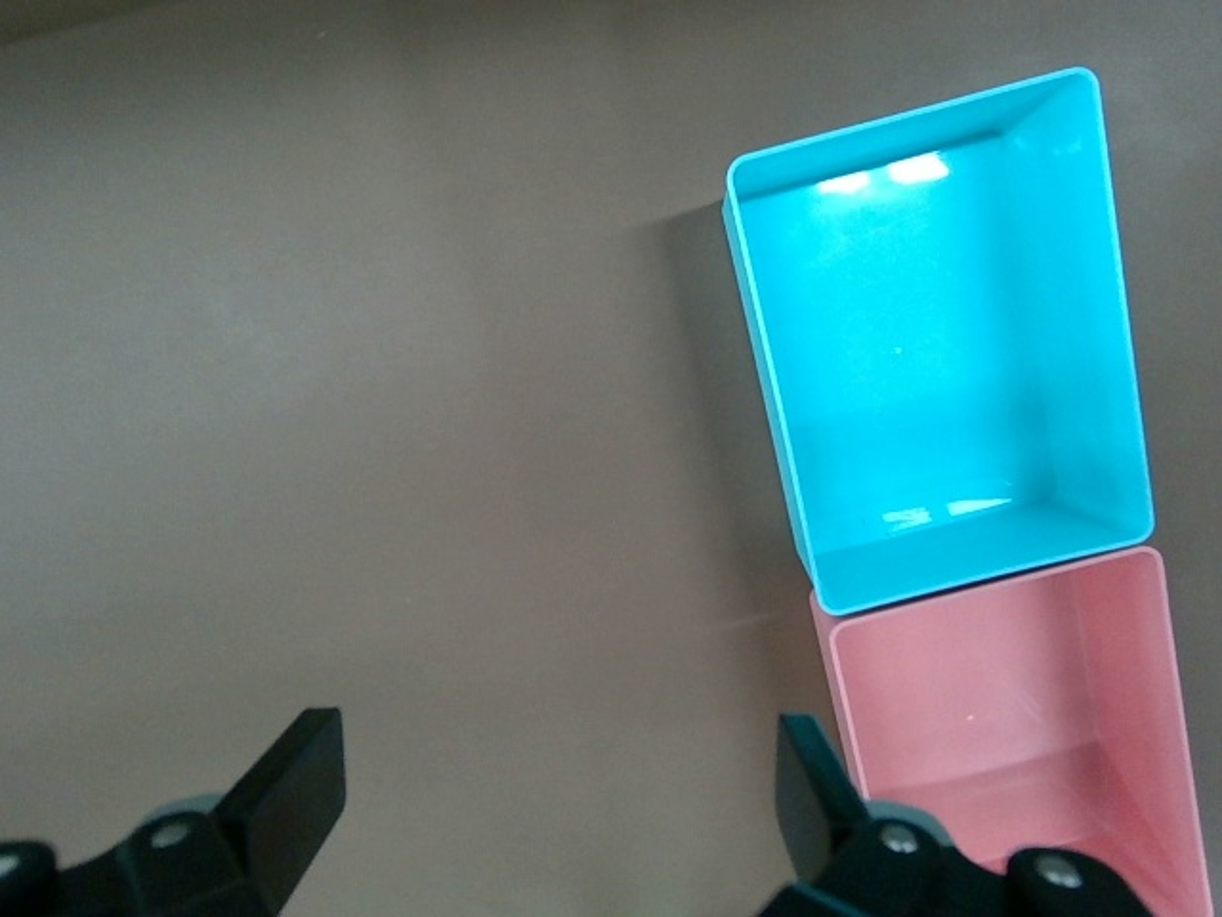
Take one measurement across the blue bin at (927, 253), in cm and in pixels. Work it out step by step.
True size ≈ 32.1 cm
Edges: (903, 114), (1004, 573)
Size in the image = √((1004 - 903)² + (573 - 114)²) = 470 px
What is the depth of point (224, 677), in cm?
63.8
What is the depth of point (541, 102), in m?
0.56
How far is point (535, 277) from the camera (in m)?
0.58
